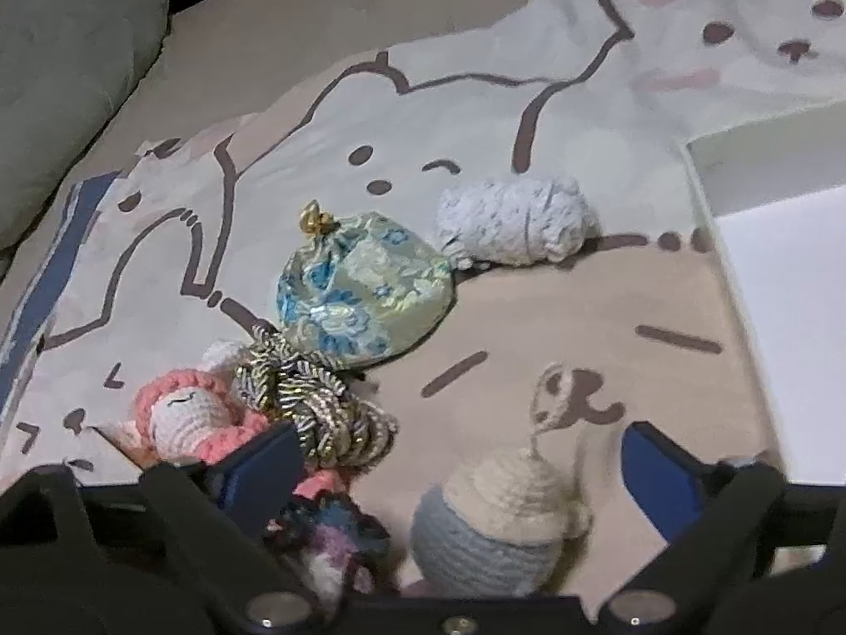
### Would light from a torch held at the round grey crochet ball have to travel left or right across the picture to reach the pink crocheted toy? Answer in JSON.
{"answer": "left"}

### Of the pink crocheted toy and the round grey crochet ball, how many sit further right in the photo than the round grey crochet ball: none or one? Answer in JSON.
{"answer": "none"}

### With one ping from a sonar on the camera, would it pick up the echo off the round grey crochet ball before the one off the white fluffy yarn roll? Answer in JSON.
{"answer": "yes"}

### Suppose the shiny blue patterned pouch stays put and the white fluffy yarn roll is blown away from it. Would the white fluffy yarn roll drift to the right in the photo? Answer in JSON.
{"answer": "yes"}

### Horizontally speaking, is the shiny blue patterned pouch between the white fluffy yarn roll and the right edge of the image? Answer in JSON.
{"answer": "no"}

### With y growing downward, would a filter keeping objects whose y is greater than the y of the pink crocheted toy keep the white fluffy yarn roll? Answer in JSON.
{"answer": "no"}

